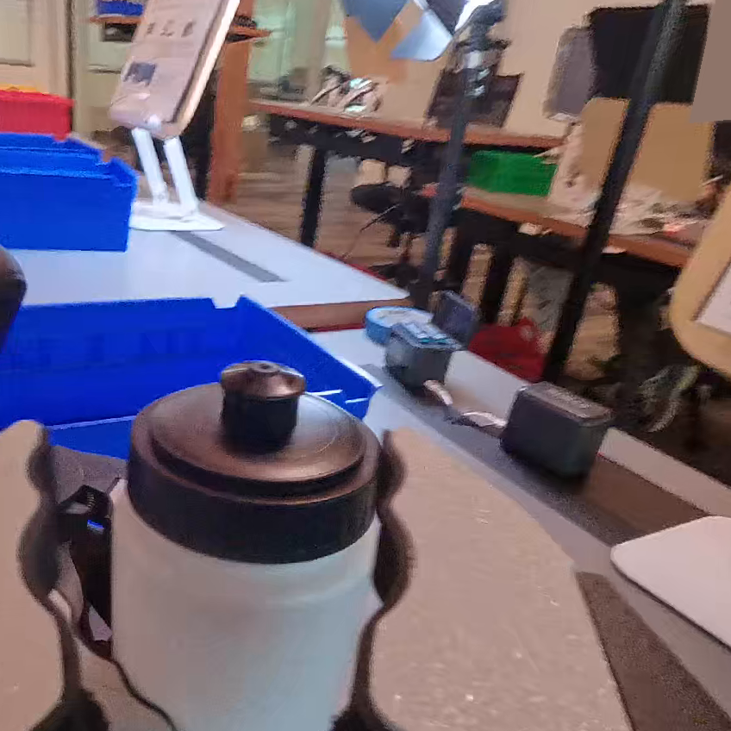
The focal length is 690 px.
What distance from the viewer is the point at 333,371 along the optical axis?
54.4cm

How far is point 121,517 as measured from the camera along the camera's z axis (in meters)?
0.17

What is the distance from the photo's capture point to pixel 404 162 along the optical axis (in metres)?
2.70

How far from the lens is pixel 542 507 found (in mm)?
598

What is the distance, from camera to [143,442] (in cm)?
16.2

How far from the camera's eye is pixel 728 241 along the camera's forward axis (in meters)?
0.54

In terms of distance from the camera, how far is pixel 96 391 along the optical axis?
1.897ft
